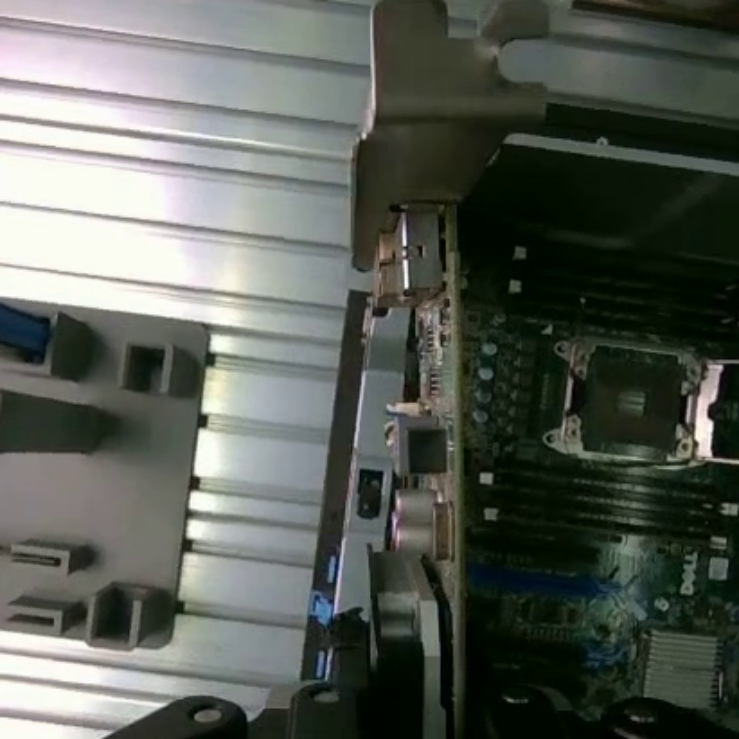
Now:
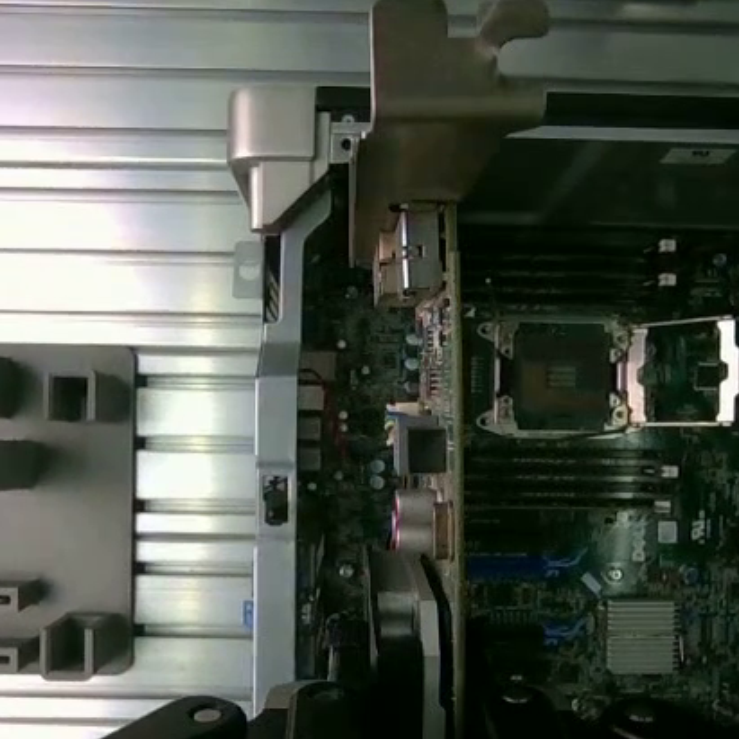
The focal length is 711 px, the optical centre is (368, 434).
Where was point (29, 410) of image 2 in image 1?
[98, 377]
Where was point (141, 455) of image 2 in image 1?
[201, 433]
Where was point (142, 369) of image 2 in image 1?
[213, 348]
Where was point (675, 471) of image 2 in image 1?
[734, 510]
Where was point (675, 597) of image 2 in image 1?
[718, 634]
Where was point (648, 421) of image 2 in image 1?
[712, 457]
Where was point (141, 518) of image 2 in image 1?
[194, 496]
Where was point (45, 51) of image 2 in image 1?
[153, 22]
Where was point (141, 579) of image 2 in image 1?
[187, 557]
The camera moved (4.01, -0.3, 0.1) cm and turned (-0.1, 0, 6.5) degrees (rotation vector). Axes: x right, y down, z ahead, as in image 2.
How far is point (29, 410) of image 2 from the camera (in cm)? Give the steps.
Match in image 1: (98, 377)
Lens distortion: small
With the camera's turn undone = (98, 377) rotated by (0.1, 0, -6.5) degrees = (93, 407)
Parallax in x = 93 - 29 = 64 px
Pixels from centre = 93 - 368 = -275 px
Depth = (focal length * move right - pixels from centre * move ahead) / parallax = (711 * 4.01 - (-275) * 0.1) / 64 = (2851.11 - (-27.5)) / 64 = 2878.61 / 64 = 45.0 cm
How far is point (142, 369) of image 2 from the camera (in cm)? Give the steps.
Match in image 1: (213, 348)
Lens distortion: small
With the camera's turn undone = (213, 348) rotated by (0.1, 0, -6.5) degrees = (204, 365)
Parallax in x = 204 - 142 = 62 px
Pixels from centre = 204 - 368 = -164 px
Depth = (focal length * move right - pixels from centre * move ahead) / parallax = (711 * 4.01 - (-164) * 0.1) / 62 = (2851.11 - (-16.4)) / 62 = 2867.51 / 62 = 46.3 cm
